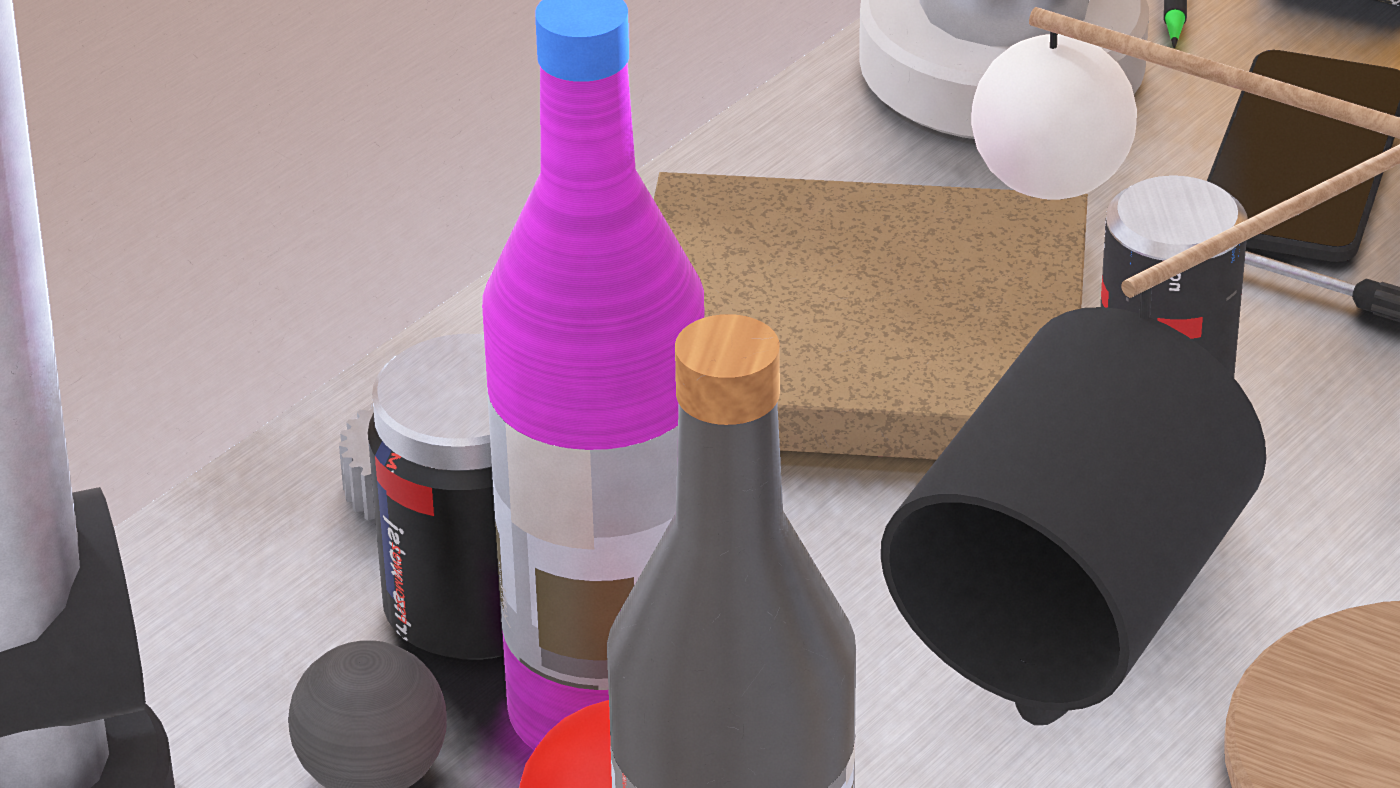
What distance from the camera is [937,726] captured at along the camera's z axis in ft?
4.599

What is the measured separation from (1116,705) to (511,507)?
246 millimetres

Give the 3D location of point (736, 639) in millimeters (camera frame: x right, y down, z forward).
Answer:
(11, 72, 1122)

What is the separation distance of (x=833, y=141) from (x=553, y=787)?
1.629 ft

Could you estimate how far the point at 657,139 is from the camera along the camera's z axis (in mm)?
2813

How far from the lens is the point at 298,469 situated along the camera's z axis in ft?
5.007

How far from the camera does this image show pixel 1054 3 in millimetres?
1692

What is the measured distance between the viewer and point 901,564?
110.6cm

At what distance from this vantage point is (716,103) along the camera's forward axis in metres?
2.850

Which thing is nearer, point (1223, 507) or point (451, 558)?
point (1223, 507)

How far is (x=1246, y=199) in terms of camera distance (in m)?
1.650

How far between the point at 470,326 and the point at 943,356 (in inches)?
8.04

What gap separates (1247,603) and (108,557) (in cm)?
44.4

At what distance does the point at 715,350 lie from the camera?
42.80 inches

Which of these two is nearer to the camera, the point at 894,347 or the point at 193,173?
the point at 894,347

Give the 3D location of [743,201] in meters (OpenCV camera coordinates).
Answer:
(0.019, -0.082, 1.628)

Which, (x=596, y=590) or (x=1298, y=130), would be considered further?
(x=1298, y=130)
